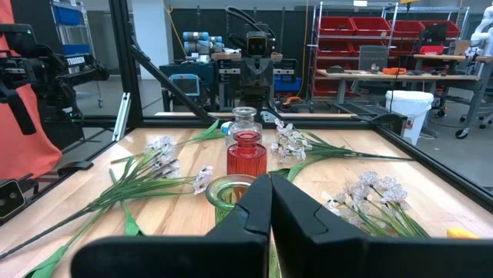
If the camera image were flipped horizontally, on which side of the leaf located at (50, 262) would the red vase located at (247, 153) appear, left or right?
Left
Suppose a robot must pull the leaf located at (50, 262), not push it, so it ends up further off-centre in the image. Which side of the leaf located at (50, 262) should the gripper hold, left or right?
Left
